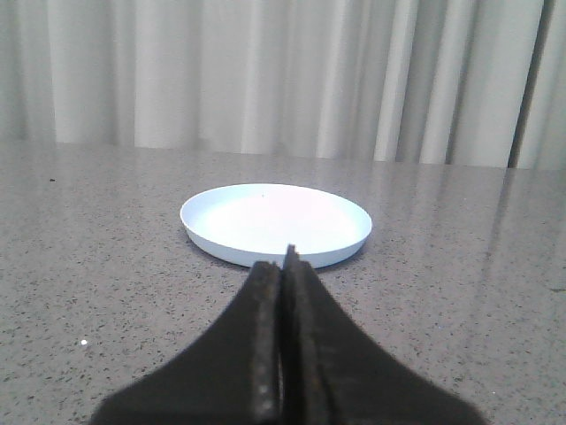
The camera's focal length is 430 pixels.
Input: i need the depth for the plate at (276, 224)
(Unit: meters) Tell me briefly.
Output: 0.443 metres, roughly.
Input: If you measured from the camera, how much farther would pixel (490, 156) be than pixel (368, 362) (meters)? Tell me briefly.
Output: 0.729 metres.
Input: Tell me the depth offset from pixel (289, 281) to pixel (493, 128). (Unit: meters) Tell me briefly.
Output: Around 0.678 metres deeper.
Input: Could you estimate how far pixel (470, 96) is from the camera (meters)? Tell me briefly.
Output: About 0.784 metres.
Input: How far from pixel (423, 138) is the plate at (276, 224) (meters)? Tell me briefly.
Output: Close to 0.449 metres.
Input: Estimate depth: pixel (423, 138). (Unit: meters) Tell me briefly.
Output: 0.786 metres, roughly.
